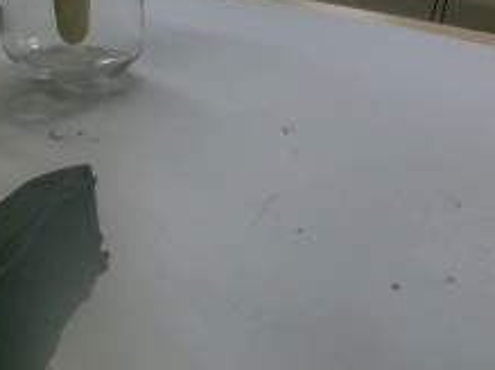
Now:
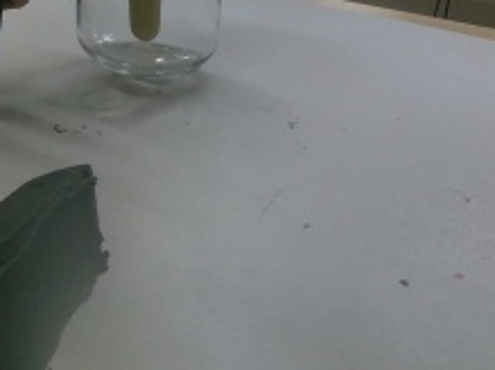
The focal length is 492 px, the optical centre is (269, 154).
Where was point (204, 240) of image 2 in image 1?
[198, 245]
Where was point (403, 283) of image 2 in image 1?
[394, 287]
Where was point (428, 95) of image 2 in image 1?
[421, 100]
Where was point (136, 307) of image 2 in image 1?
[130, 312]
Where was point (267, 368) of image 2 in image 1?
out of view
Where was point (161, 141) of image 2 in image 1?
[156, 146]
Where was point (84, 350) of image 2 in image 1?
[78, 355]
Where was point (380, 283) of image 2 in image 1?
[372, 287]
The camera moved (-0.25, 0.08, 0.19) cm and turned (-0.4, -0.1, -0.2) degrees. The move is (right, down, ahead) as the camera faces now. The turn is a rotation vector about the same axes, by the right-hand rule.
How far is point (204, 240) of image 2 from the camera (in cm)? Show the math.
Same point in image 1: (198, 245)
Lens distortion: small
With the camera's turn undone = (198, 245) rotated by (0.4, 0.1, 0.2) degrees = (199, 241)
Parallax in x = 199 - 204 = -5 px, too small to triangulate
Estimated depth ≈ 19.9 cm
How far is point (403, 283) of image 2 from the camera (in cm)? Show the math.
Same point in image 1: (394, 287)
Lens distortion: small
With the camera's turn undone = (394, 287) rotated by (0.4, 0.1, 0.2) degrees = (394, 284)
Parallax in x = 394 - 403 = -9 px, too small to triangulate
Estimated depth ≈ 18.1 cm
